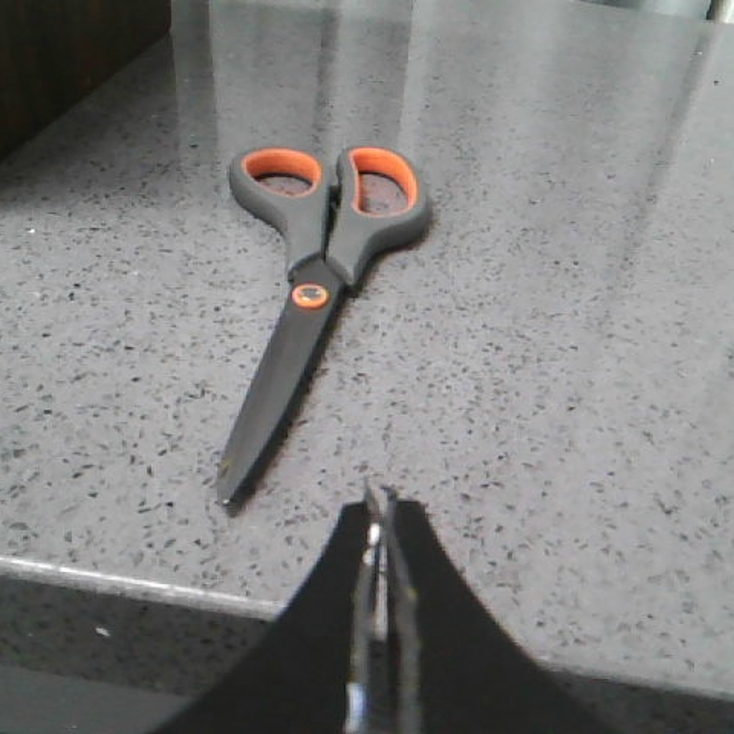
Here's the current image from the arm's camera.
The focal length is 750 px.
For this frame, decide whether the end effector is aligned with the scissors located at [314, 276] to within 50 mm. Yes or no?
Yes.
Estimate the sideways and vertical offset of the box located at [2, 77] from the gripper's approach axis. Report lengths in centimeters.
left by 13.3, up by 6.8
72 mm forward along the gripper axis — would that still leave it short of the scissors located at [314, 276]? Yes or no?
Yes.
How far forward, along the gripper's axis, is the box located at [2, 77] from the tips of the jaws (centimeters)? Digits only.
18.3
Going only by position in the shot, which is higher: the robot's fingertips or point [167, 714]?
The robot's fingertips.
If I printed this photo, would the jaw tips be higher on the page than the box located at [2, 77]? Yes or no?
No.
